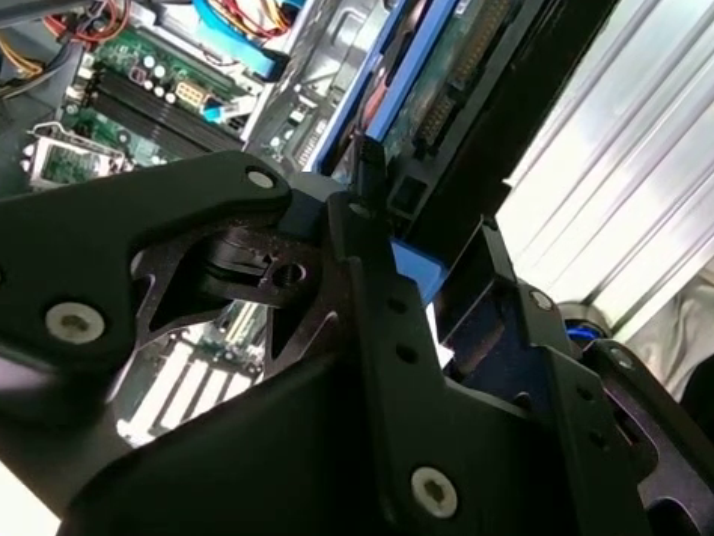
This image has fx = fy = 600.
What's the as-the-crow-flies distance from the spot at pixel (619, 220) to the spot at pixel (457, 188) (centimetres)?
Somewhere around 39.6 cm.

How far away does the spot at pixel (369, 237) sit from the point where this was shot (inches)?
The camera is 4.2 in from the spot at pixel (369, 237).

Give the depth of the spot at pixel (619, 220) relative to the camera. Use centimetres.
That's 47.3 cm.

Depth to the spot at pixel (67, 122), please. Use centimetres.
The spot at pixel (67, 122) sits about 46.7 cm away.

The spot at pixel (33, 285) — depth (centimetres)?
Depth: 7.0 cm.

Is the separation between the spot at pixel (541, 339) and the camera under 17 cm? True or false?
true

